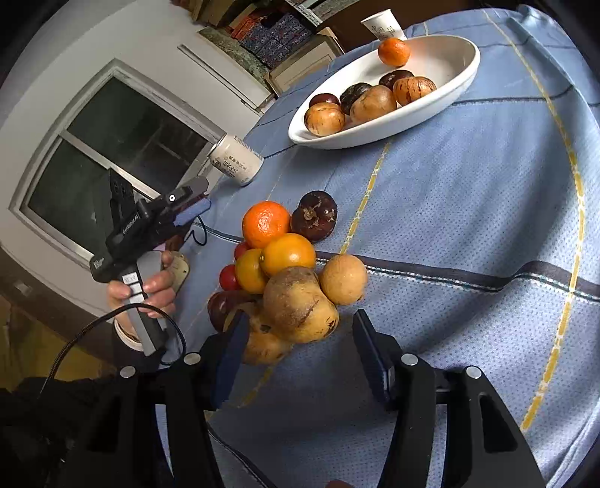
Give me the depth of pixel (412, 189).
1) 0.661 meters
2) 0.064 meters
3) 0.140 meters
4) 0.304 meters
3)
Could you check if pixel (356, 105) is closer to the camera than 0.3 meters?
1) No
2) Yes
2)
